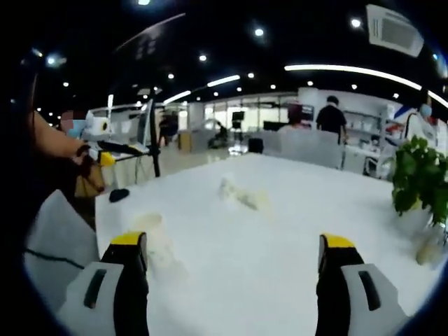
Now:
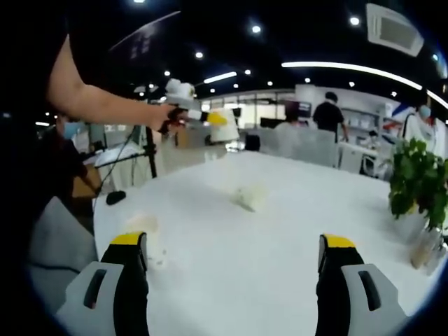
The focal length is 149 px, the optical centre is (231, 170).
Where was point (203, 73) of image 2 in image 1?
[207, 76]
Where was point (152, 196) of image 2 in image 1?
[155, 195]
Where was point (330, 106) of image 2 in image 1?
[333, 109]
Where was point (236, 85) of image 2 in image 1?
[239, 89]
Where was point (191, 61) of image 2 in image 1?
[195, 64]
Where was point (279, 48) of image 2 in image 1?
[282, 51]
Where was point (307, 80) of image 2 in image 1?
[310, 83]
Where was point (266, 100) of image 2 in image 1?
[269, 104]
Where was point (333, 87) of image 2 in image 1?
[336, 90]
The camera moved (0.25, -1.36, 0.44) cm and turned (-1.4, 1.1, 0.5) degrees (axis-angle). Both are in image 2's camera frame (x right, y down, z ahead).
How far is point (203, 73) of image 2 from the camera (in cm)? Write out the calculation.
Same point in image 1: (207, 76)
Lens distortion: too large to triangulate
Depth by eye ≈ 400.5 cm
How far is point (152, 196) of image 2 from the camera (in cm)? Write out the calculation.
Same point in image 1: (155, 195)
Lens distortion: too large to triangulate
Depth by eye ≈ 51.9 cm
